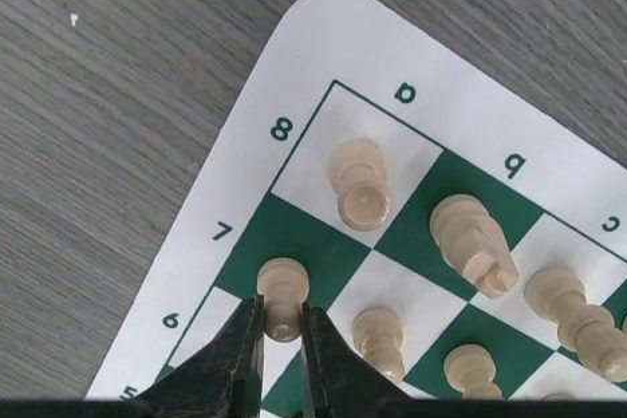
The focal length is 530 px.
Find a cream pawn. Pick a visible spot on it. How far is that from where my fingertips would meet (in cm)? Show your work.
Where the fingertips would meet: pixel (281, 316), depth ≈ 14.9 cm
Cream pawn: pixel (283, 291), depth ≈ 15.4 cm
Forward = object depth − fingertip depth = 15.4 − 14.9 = 0.5 cm
Right of the fingertips ≈ 0.0 cm
Down from the fingertips ≈ -0.7 cm
Distance = √(forward² + right² + down²) = √(0.5² + 0.0² + (-0.7)²) = 0.9 cm
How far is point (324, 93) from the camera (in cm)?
14.3
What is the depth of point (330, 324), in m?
0.123
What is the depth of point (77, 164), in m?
0.155
